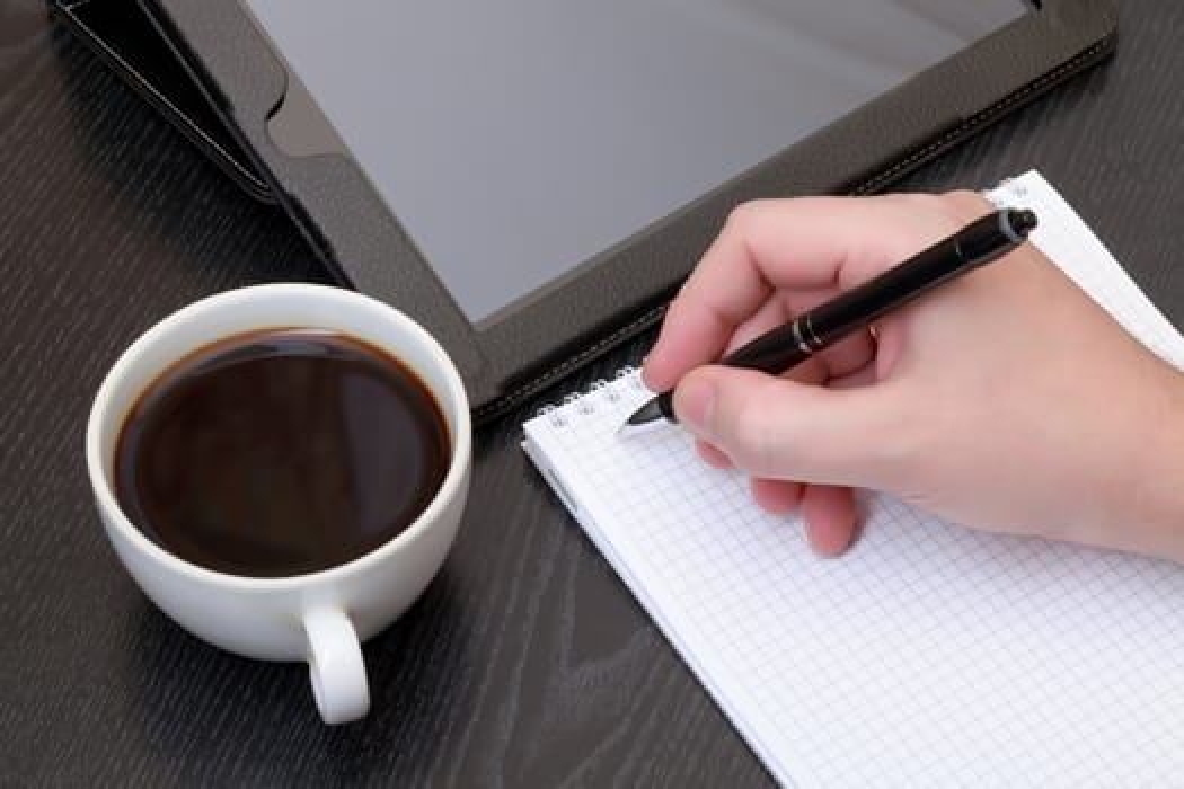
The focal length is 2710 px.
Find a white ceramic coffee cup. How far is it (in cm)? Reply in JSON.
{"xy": [312, 596], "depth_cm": 65.2}
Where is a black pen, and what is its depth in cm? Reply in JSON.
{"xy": [869, 303], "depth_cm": 68.3}
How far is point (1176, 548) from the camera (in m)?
0.72
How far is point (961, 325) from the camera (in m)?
0.69
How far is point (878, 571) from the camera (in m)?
0.72
